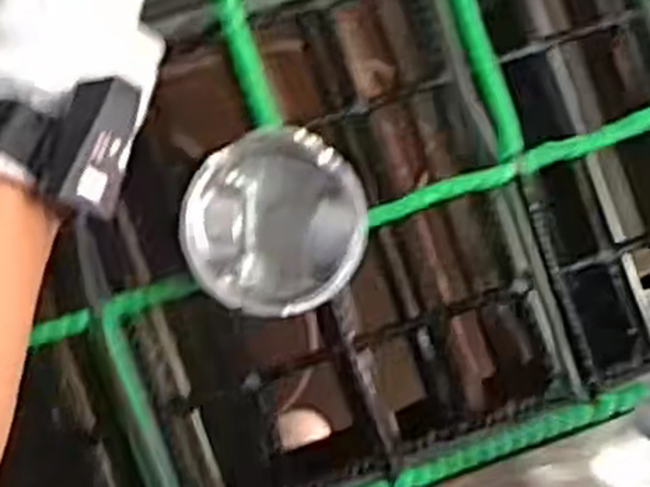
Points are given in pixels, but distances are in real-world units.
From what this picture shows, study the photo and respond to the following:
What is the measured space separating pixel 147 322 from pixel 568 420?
0.288 meters

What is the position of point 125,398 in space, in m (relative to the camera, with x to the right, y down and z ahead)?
(-0.126, 0.098, 0.619)

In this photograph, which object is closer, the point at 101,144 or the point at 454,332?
the point at 101,144

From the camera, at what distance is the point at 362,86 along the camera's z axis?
0.669 m

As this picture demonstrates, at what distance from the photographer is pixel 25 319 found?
1.473ft

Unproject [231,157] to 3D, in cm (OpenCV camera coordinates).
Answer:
(-4.7, -4.4, 49.7)

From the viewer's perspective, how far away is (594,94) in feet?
2.552

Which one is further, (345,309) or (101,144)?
(345,309)

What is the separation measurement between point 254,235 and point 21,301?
13.9cm

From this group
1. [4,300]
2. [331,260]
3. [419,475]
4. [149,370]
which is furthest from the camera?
[149,370]

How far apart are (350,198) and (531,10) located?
0.274 meters

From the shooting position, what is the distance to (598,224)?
672mm

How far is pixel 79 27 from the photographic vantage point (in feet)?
1.701

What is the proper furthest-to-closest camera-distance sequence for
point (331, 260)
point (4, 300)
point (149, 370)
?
point (149, 370) → point (331, 260) → point (4, 300)

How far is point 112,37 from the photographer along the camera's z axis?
0.527 m

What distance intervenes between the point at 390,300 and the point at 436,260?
44 millimetres

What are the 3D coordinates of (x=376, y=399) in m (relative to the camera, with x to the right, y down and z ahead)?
(0.036, 0.110, 0.677)

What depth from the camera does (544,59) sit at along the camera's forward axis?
26.52 inches

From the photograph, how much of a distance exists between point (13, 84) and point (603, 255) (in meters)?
0.401

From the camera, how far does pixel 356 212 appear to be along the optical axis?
0.493 meters

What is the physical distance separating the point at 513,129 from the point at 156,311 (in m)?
0.273

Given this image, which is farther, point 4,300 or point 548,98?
point 548,98

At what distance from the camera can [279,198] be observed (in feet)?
1.834
